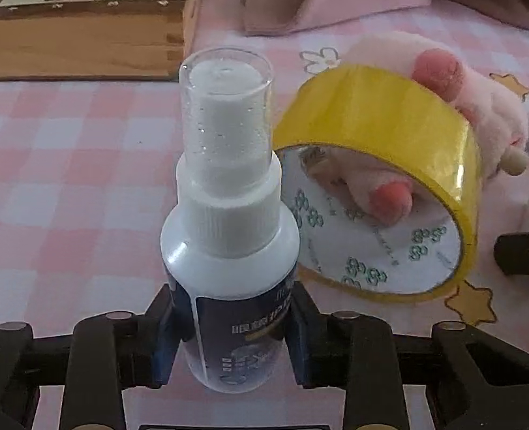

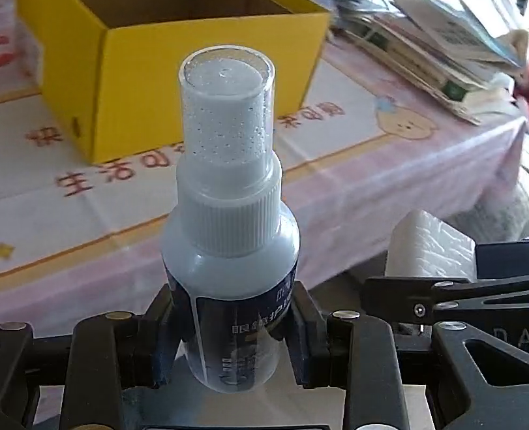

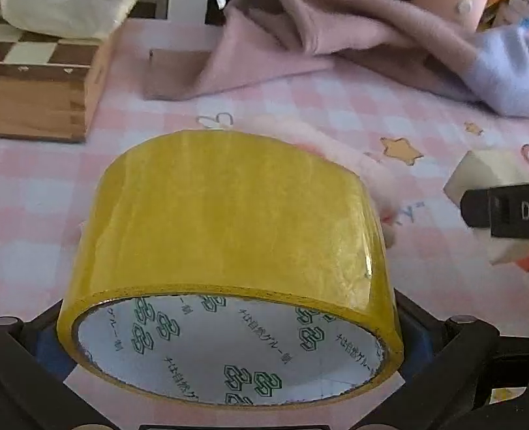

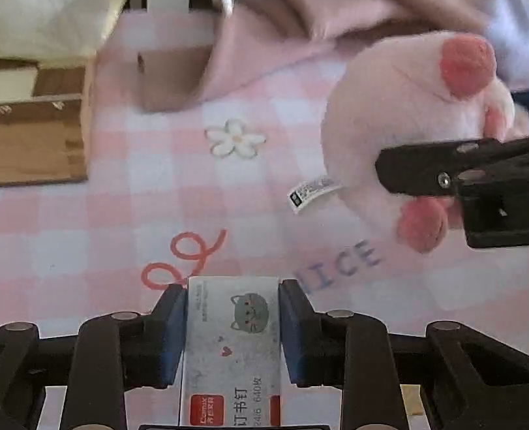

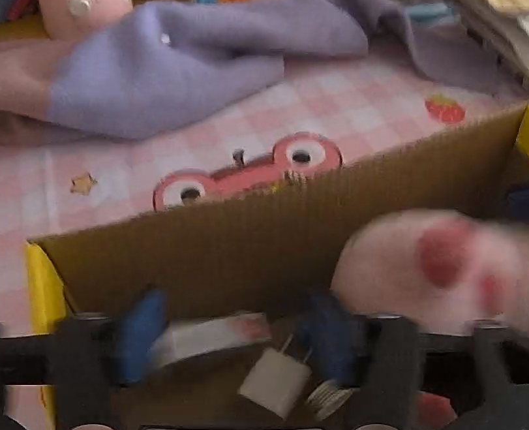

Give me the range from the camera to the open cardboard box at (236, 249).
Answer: 7.8 inches.
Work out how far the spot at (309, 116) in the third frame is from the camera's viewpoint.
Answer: 14.8 inches.
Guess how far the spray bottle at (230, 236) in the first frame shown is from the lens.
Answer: 3.7 inches.
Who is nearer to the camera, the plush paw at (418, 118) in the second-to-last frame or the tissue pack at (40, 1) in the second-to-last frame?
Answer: The plush paw.
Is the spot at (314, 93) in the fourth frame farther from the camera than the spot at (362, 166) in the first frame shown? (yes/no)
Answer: Yes.
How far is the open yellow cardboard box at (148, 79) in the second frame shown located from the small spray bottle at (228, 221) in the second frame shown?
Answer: 10.9 inches.
